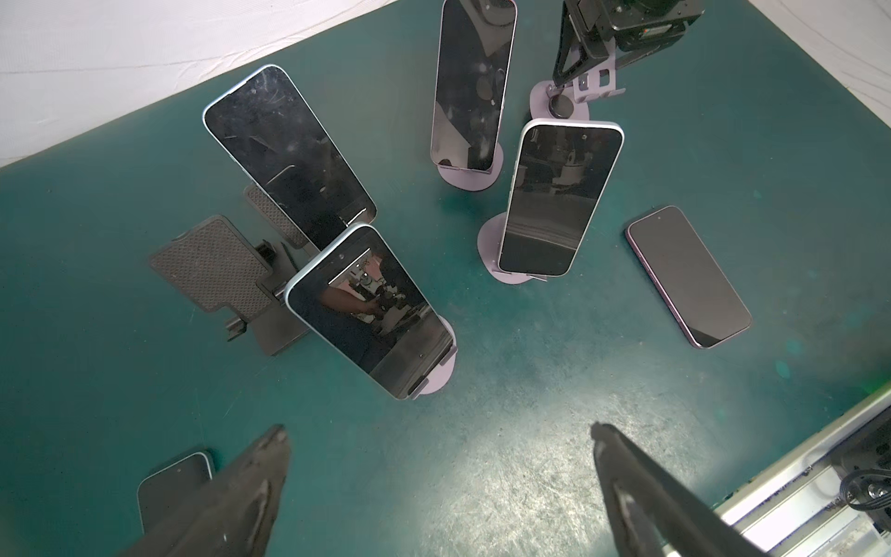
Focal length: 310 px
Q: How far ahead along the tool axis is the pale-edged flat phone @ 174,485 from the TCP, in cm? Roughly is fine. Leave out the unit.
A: 13
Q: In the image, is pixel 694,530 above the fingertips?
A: no
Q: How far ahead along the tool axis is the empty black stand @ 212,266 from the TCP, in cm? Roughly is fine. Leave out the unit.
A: 18
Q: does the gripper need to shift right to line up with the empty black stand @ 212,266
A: no
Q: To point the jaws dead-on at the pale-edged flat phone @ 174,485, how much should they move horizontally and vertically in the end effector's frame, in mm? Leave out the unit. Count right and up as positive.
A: (-259, -229)
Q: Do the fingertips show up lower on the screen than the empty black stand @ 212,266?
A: yes
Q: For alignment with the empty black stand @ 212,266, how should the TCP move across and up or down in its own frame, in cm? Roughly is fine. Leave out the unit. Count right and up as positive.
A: (-19, -3)
